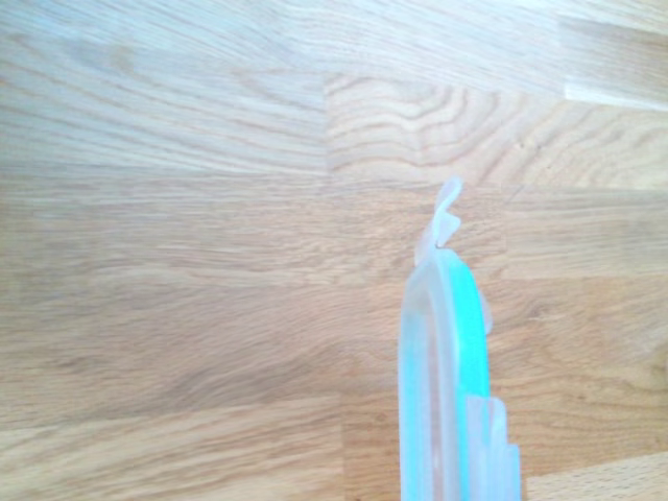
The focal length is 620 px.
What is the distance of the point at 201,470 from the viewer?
25.7 cm

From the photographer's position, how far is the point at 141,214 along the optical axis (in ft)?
0.845

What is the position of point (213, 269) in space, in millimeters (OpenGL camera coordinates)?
(-55, -7, -267)

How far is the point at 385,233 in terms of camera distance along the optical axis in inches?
11.93

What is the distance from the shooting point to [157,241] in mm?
259

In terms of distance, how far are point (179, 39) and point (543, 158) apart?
0.201m

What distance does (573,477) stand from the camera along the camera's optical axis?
0.332 m

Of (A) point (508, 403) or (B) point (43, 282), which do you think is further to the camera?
(A) point (508, 403)

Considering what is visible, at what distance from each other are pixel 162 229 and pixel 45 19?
94mm

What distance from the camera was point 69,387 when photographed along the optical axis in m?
0.240

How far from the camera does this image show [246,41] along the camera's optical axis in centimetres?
28.4

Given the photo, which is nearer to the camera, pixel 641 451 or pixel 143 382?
pixel 143 382

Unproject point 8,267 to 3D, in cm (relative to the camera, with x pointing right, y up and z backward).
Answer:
(-12.5, -0.5, -23.6)

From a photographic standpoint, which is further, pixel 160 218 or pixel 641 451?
pixel 641 451

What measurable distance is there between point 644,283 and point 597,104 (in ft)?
0.355

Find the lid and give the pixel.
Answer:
(444, 397)

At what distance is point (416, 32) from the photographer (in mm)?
324
